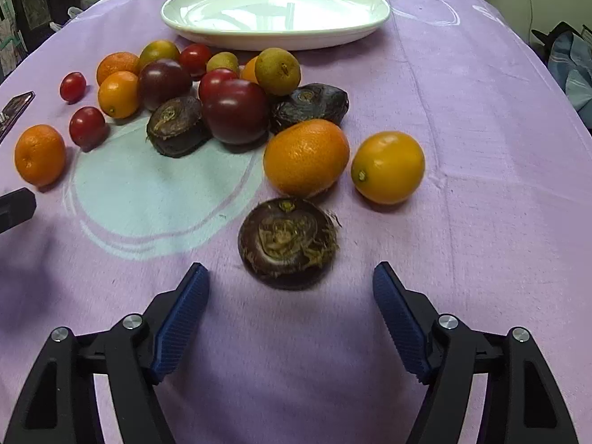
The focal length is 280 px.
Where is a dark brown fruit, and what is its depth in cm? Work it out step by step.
Pixel: (286, 238)
Opposite edges: (248, 215), (324, 269)
Size in the image = √((324 - 248)² + (269 - 215)²) = 93 px
Real size ≈ 3.9 cm
Distance from the camera = focal length · real size / size in the image = 280 · 3.9 / 93 = 11.7 cm
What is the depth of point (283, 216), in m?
0.116
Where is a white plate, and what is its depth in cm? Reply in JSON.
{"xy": [256, 10], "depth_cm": 27.4}
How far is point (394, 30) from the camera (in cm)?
25.5
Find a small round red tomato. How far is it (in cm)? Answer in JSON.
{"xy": [87, 125], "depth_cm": 15.1}
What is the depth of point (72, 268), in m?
0.115
